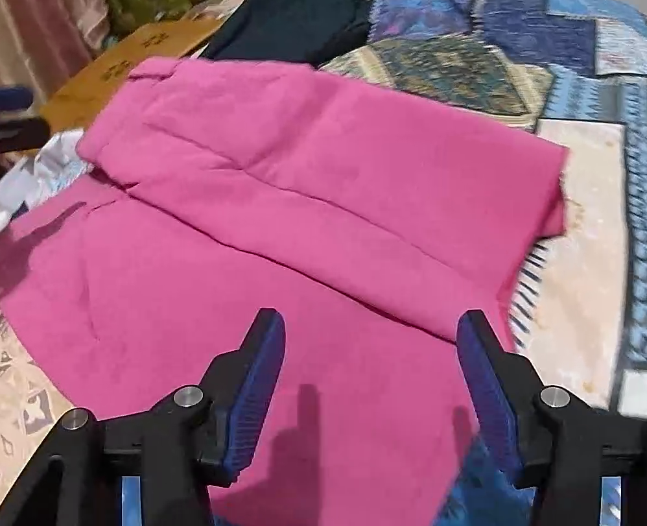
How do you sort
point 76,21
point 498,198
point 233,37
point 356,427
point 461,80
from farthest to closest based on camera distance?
point 76,21, point 233,37, point 461,80, point 498,198, point 356,427

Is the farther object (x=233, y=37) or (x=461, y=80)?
(x=233, y=37)

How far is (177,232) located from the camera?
0.198m

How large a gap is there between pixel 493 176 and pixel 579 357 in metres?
0.120

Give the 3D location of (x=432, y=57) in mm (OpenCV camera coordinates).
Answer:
(113, -219, 378)

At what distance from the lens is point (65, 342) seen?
0.501ft

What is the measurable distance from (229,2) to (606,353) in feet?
3.825

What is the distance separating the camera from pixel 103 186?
0.238 m

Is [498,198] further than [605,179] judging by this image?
No

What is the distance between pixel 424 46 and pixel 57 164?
1.931 feet

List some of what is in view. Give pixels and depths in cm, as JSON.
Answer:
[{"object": "pink pants", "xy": [283, 215], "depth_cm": 20.7}]

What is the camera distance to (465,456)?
148mm

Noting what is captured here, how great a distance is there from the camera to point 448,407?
0.155 meters

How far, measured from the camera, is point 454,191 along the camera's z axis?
8.70 inches

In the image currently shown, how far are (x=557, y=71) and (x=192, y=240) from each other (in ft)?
1.519

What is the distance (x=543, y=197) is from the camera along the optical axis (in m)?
0.222

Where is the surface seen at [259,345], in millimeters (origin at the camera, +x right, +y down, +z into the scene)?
(-16, 21, 98)

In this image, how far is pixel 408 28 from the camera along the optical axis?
565 millimetres
